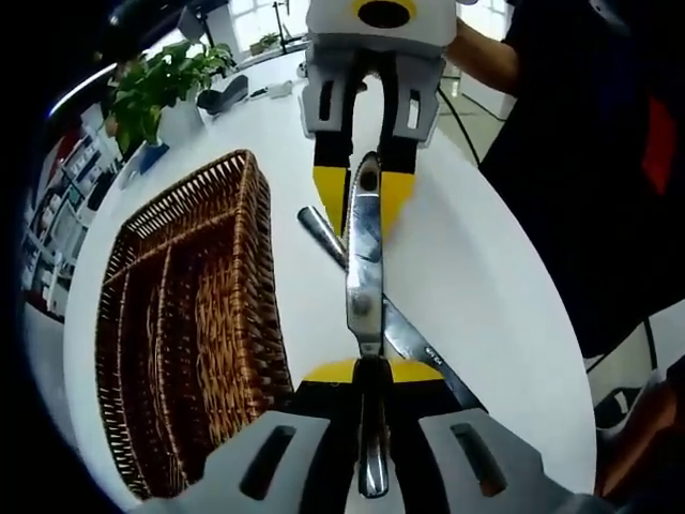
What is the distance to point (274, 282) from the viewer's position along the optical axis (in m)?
0.175

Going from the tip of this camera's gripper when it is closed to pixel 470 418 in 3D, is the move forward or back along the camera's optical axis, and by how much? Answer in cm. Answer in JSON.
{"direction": "back", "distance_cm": 7.0}

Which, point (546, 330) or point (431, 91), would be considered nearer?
point (431, 91)

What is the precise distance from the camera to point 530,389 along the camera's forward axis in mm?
116

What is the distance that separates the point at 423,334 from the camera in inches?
5.82

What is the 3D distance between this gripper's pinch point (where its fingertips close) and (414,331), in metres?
0.046

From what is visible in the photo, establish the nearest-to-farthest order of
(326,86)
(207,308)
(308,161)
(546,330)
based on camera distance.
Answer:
(326,86) < (546,330) < (207,308) < (308,161)

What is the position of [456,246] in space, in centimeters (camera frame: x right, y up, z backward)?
(7.8, 1.4, -17.8)

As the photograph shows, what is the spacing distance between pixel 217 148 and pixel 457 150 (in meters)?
0.402

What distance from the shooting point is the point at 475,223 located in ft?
0.615

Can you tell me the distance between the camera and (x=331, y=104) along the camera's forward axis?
0.110 meters

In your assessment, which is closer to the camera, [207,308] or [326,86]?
[326,86]

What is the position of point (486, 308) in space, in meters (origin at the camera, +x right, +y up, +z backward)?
(0.093, -0.034, -0.151)

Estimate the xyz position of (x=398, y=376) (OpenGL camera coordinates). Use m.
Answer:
(0.015, -0.048, -0.088)

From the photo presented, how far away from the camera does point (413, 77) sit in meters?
0.103

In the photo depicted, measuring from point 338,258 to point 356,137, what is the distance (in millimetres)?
183

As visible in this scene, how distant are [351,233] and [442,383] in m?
0.098

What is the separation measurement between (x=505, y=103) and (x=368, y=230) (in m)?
2.534

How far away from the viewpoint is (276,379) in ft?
0.393

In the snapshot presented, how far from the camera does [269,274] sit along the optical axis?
0.554ft

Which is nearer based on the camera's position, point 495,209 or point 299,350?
point 299,350

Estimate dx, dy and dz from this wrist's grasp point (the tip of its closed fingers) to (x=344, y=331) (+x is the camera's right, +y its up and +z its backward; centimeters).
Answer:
(-1.0, 0.3, -2.9)

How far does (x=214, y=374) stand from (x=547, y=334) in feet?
0.881

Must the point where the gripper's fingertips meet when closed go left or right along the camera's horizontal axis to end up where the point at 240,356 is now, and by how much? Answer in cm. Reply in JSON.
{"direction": "left", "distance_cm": 6.1}

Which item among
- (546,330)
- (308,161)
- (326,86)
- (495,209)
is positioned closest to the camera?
(326,86)

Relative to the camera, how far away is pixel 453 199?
202 millimetres

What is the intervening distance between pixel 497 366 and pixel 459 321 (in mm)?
46
